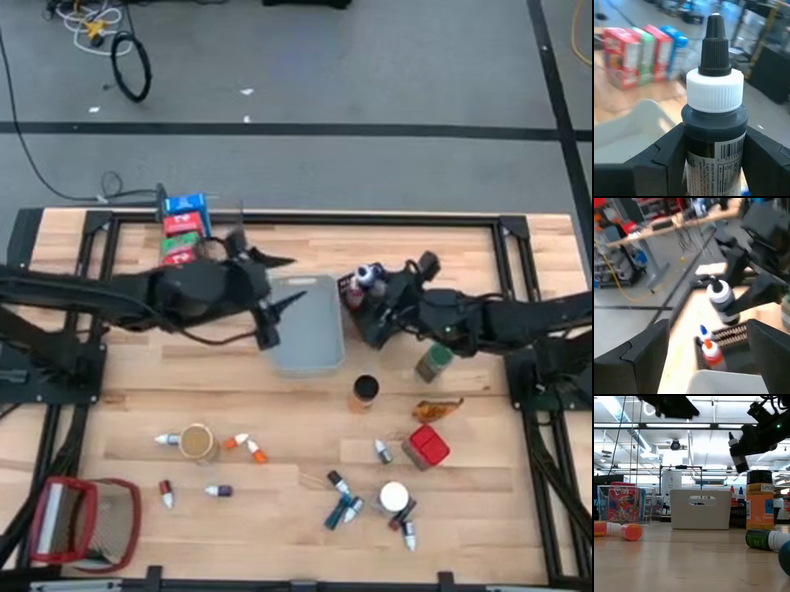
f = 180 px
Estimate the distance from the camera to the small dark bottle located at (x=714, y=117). 0.08 m
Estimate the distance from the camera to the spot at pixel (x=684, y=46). 0.46 m
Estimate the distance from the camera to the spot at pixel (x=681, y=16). 4.17 m
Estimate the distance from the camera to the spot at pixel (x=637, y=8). 3.95 m
